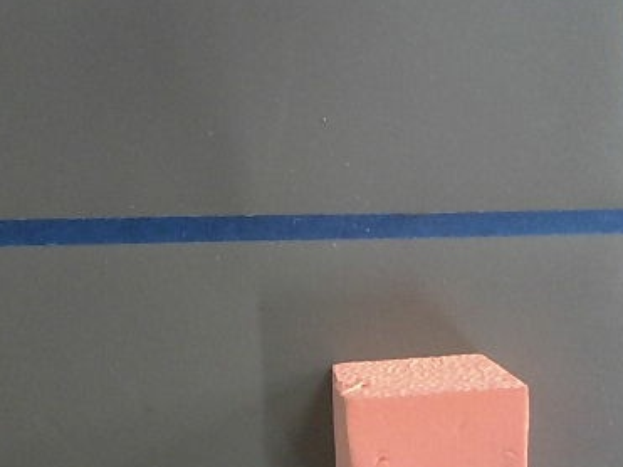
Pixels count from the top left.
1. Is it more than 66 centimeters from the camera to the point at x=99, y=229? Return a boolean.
false
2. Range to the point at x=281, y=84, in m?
0.299
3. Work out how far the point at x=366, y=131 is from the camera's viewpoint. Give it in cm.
30.1
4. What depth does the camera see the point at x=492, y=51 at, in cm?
30.3
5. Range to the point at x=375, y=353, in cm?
30.3
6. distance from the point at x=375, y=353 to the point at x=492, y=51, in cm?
12.7
